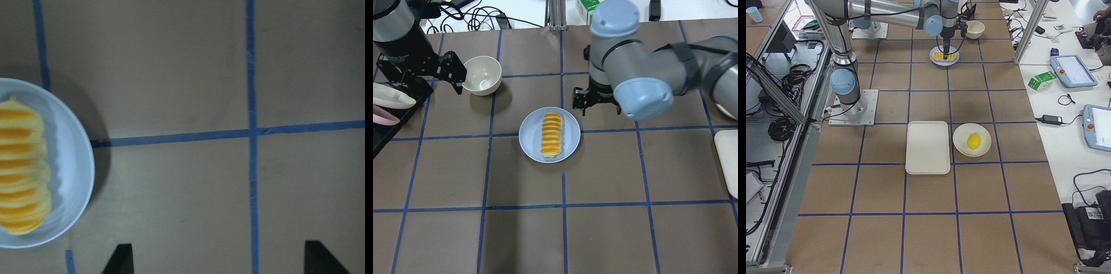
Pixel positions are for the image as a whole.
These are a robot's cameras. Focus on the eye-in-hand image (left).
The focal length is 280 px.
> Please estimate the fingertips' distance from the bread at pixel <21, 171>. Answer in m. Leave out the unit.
0.257
